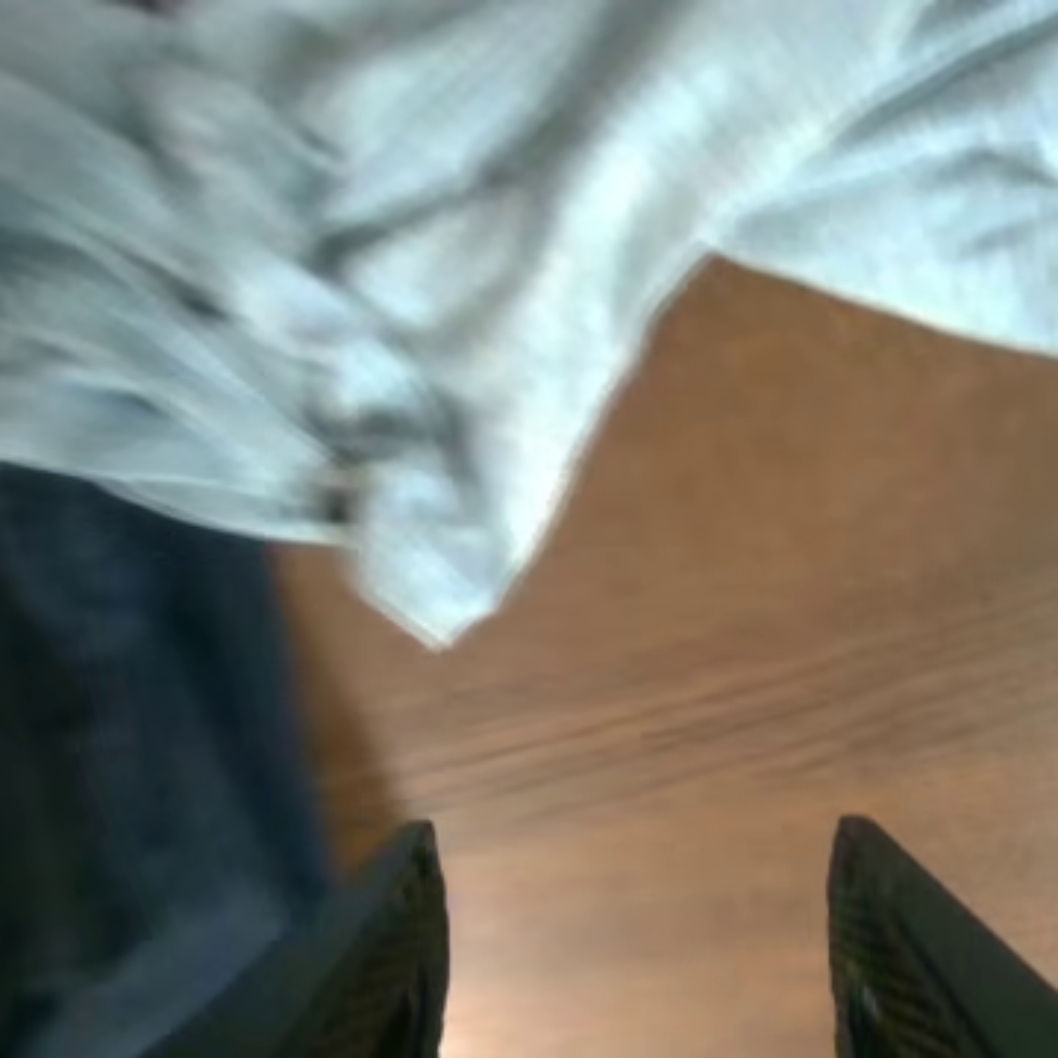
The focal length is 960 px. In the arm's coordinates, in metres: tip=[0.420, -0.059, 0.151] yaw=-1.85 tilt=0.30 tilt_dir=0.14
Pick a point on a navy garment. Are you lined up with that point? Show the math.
Navy garment: at (16, 853)
Going straight down, the gripper lands at: (716, 548)
Gap right in the image: about -0.168 m
Gap up in the image: about -0.071 m
Image right, in the arm's axes = (cos(yaw), sin(yaw)) = (cos(-1.85), sin(-1.85)) = (-0.276, -0.961)
Image up, in the arm's axes = (-sin(yaw), cos(yaw)) = (0.961, -0.276)
Move = gap right * image right + gap up * image up = -0.168 * (-0.276, -0.961) + (-0.071) * (0.961, -0.276) = (-0.022, 0.181) m
New position = tip + move = (0.420, -0.059) + (-0.022, 0.181) = (0.398, 0.122) m
Length of the move = sqrt((-0.022)^2 + 0.181^2) = 0.182 m
Lined up (within 0.02 m)? 0.182 >= 0.02, so no
